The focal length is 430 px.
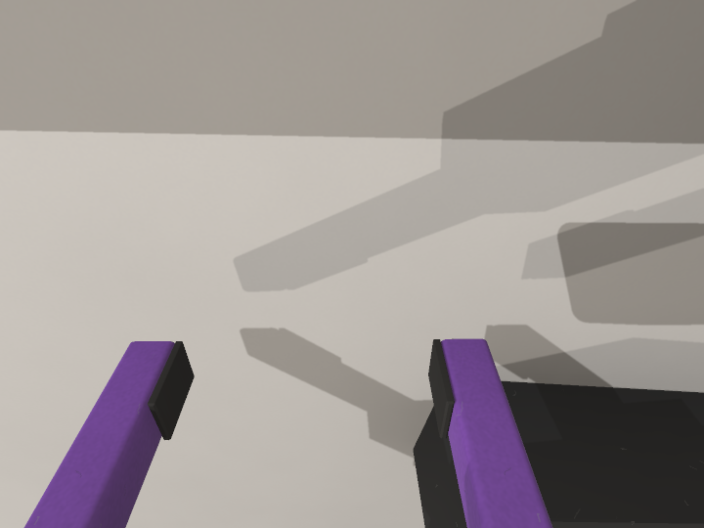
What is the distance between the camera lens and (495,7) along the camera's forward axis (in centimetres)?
7.0

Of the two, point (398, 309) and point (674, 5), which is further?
point (398, 309)

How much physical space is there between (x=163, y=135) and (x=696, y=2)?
0.313ft

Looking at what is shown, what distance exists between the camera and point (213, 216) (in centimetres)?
9.3

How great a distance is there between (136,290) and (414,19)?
0.09 metres

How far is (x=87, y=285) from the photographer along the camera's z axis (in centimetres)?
10.4

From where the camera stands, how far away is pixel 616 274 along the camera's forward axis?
10.9 centimetres

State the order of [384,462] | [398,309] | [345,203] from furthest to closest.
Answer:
[384,462] > [398,309] > [345,203]

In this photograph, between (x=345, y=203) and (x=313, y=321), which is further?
(x=313, y=321)

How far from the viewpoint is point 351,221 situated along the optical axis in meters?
0.10

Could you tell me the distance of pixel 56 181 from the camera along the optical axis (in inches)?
3.40

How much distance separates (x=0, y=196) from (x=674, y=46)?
0.433 feet

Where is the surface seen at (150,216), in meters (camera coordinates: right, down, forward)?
(-0.044, -0.010, 0.093)

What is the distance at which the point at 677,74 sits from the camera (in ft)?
0.26

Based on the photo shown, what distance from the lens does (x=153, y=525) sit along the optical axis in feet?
0.66

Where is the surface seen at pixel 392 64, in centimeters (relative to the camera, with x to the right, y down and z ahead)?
(0.7, -3.5, 7.5)

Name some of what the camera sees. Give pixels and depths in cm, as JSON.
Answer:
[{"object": "block", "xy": [590, 457], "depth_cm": 12.0}]

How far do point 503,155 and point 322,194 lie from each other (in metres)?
0.04
